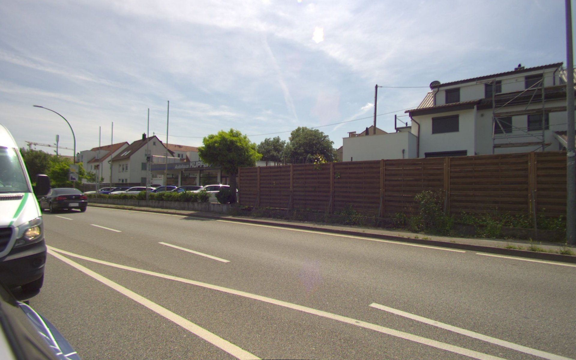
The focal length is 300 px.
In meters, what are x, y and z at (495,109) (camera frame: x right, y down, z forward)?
(15.02, -4.81, 21.17)

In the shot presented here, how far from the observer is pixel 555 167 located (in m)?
6.99

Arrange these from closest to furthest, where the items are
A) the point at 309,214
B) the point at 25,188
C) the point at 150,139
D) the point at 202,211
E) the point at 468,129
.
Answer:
the point at 25,188 < the point at 309,214 < the point at 202,211 < the point at 468,129 < the point at 150,139

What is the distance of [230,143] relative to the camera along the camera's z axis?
588 inches

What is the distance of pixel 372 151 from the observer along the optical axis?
21971 mm

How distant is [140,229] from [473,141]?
20.7m

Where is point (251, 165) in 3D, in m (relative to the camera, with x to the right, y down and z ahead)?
(-1.76, -0.74, 16.61)

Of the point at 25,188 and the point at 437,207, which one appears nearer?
the point at 25,188

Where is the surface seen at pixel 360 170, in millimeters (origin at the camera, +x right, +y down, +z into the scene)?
(2601, -265, 10154)

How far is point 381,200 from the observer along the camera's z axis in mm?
9611

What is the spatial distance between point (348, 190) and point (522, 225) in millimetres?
4784

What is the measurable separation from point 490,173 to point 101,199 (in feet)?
96.1

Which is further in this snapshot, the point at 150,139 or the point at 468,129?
the point at 150,139

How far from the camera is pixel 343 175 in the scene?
10547mm

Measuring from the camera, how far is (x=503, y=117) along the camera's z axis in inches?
792

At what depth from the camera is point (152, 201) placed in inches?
814

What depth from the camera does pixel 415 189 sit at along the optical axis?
896 centimetres

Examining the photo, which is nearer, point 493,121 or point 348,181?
point 348,181

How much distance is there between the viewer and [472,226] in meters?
7.80

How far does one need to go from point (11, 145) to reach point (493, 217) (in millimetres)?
10031

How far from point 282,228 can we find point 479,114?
19.5m

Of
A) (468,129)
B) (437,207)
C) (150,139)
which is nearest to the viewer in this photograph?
(437,207)

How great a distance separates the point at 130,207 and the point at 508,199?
74.5 ft
